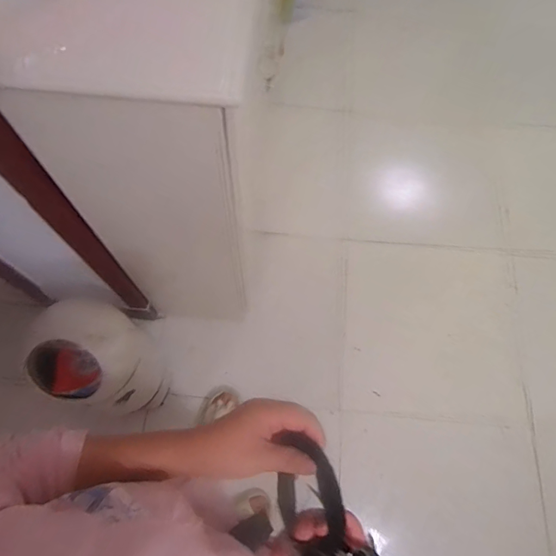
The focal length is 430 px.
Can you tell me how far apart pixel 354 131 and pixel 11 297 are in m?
1.495

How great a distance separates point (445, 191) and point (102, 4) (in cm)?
169.9

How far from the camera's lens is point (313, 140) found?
1670 mm

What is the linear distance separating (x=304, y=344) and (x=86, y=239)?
820mm

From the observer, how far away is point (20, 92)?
557mm

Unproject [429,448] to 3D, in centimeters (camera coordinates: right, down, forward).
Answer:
(49.2, 55.3, 138.4)

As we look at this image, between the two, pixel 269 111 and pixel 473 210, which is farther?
pixel 473 210

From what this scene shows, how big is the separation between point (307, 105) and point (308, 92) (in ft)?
0.240

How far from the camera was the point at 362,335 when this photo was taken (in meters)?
1.436

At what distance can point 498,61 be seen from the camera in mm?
2350

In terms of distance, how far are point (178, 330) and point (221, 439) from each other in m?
1.108

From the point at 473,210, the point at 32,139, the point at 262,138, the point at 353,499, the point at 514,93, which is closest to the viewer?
the point at 32,139

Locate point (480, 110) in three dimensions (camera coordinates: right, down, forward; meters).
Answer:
(1.078, -0.893, 2.272)

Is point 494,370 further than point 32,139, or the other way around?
point 494,370

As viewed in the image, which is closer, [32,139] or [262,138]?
[32,139]

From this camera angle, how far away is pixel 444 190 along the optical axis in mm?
1950

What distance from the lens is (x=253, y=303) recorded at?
150.5cm

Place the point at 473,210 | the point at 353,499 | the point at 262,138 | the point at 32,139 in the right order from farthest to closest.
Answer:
the point at 473,210 > the point at 262,138 > the point at 353,499 > the point at 32,139

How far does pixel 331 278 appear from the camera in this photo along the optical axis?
1500mm

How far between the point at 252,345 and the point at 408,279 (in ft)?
1.928

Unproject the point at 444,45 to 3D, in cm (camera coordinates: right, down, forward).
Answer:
(90.6, -126.1, 231.4)

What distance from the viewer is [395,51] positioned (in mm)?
2187

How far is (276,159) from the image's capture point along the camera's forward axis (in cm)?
152.6
